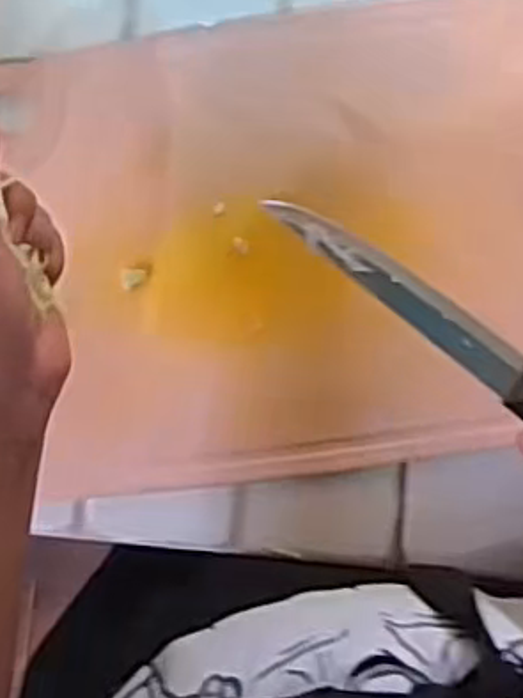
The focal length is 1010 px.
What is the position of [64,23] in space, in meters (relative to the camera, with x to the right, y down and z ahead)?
(-0.106, -0.175, 0.536)

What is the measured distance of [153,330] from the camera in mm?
536

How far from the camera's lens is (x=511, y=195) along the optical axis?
1.670 ft

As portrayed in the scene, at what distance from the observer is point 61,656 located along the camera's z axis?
0.548 metres

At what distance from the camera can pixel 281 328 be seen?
0.528 m

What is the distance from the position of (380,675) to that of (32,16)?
374 mm

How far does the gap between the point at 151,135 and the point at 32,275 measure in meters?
0.135

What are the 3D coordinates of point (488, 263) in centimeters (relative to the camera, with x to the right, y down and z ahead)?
(11.7, -4.4, 51.2)

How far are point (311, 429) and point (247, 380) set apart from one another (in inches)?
1.66

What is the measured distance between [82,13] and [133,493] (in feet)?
0.842

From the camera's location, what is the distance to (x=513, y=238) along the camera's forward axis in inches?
20.06

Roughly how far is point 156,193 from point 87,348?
0.088 meters

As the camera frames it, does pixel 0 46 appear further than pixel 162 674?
Yes

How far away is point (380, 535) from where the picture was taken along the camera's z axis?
1.731 ft

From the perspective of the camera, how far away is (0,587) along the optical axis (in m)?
0.420

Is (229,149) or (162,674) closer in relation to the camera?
(162,674)

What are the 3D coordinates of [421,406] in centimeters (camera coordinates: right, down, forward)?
(8.2, 2.9, 51.7)

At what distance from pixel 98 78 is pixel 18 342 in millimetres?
183

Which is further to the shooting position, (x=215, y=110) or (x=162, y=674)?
(x=215, y=110)

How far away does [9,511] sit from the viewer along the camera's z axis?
418 mm

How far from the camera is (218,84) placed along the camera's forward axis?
1.726 feet
